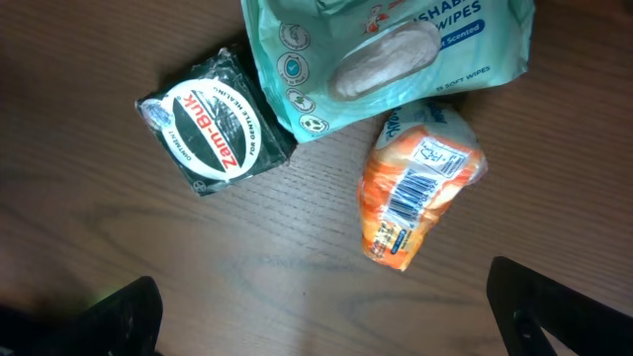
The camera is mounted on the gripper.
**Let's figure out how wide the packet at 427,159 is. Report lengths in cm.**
4.1 cm

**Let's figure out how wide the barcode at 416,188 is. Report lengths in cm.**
1.5 cm

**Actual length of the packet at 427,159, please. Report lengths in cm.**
6.8 cm

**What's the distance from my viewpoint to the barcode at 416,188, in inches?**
5.3 in

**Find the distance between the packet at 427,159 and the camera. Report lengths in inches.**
5.0 in

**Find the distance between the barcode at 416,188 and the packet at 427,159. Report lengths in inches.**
0.5 in

